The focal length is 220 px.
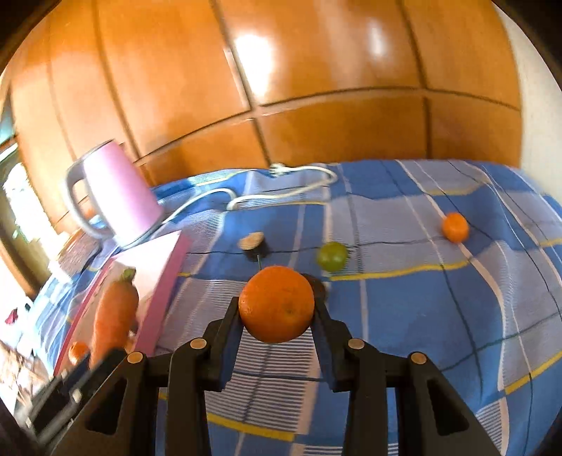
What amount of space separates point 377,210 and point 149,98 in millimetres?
600

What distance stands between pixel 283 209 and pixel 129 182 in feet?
1.10

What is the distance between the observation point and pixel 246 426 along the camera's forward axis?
0.380ft

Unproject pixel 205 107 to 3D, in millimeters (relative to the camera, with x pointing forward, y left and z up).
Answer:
(417, 168, 324)

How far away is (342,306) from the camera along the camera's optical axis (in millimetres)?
187

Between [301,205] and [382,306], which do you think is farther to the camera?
[301,205]

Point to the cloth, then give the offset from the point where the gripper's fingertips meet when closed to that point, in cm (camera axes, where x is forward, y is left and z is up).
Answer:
(422, 316), offset (2.0, -12.5, -2.6)

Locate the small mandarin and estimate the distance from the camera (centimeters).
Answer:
[455,227], 18.7 centimeters

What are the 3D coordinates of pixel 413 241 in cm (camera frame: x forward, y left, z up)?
(22.1, -16.5, 0.4)

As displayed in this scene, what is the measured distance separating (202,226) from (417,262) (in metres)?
0.33

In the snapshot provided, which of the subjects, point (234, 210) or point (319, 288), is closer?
point (319, 288)

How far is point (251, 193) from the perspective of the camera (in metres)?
0.43

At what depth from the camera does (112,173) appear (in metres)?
0.33

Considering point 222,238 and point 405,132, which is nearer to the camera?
point 222,238

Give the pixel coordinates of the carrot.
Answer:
[114,316]

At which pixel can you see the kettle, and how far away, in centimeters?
(116, 196), 35.3 centimeters

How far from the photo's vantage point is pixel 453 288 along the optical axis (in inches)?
6.07

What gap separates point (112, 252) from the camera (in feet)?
1.45

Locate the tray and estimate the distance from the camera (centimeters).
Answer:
(165,281), 24.3 centimeters

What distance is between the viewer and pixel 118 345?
11.0 cm

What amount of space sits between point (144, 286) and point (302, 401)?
271 mm

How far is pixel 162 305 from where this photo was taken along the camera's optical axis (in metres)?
0.22

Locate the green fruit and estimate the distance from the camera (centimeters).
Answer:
(332,256), 21.1 centimeters
